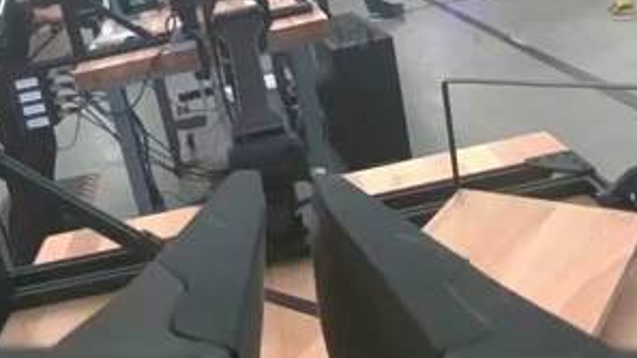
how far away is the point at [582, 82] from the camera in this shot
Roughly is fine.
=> 3.5 meters
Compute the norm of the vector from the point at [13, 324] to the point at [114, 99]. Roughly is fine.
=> 1.4 meters
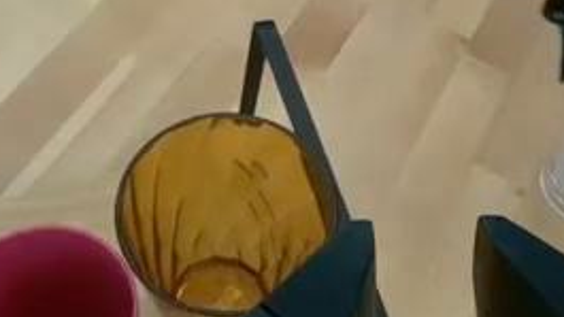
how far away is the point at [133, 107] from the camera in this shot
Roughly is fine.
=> 0.5 meters
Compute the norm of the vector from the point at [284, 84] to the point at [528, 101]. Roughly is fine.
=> 0.3 meters
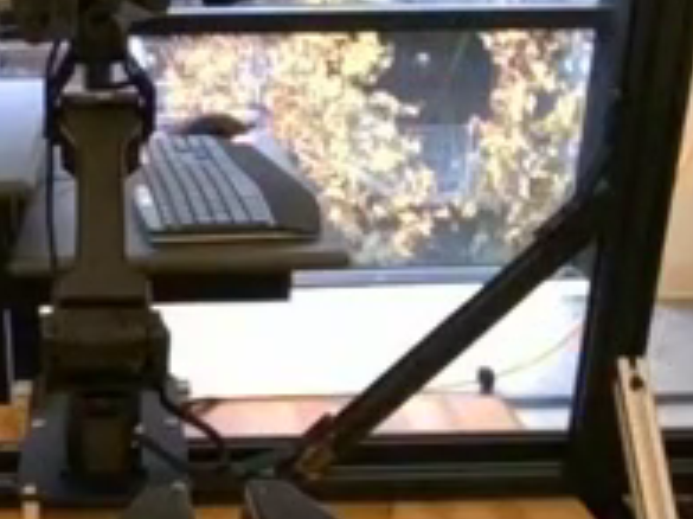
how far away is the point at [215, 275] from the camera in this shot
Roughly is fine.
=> 1.2 meters
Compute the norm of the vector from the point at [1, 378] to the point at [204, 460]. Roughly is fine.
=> 0.4 meters
